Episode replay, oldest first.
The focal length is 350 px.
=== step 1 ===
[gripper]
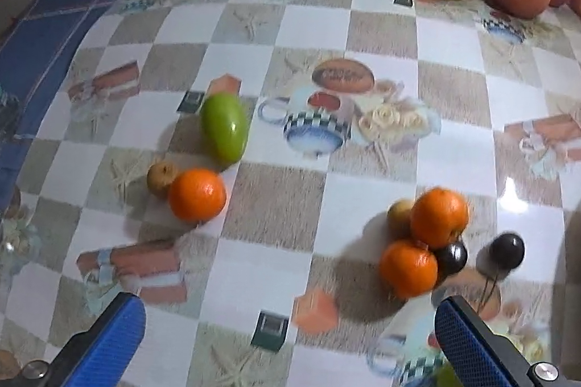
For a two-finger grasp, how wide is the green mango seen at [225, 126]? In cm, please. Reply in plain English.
About 3.5 cm, judging by the image.
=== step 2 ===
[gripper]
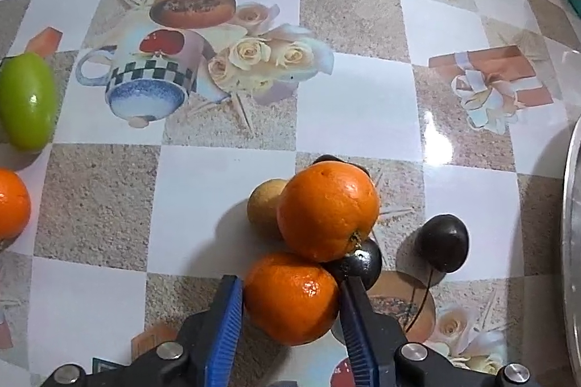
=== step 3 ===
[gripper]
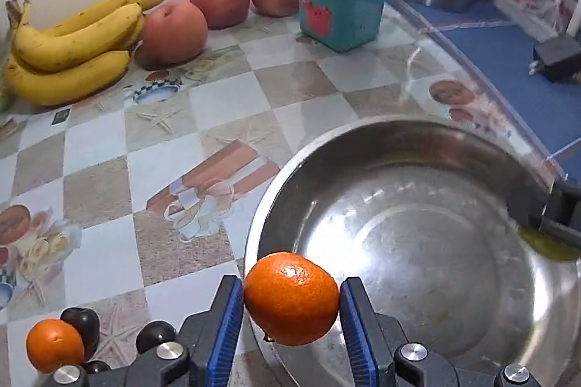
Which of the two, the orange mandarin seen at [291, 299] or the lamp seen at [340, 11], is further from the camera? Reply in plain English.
The lamp is more distant.
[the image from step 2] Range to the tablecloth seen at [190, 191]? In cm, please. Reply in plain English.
That's 15.6 cm.
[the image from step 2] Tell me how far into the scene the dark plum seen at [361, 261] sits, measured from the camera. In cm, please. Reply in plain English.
Around 13.1 cm.
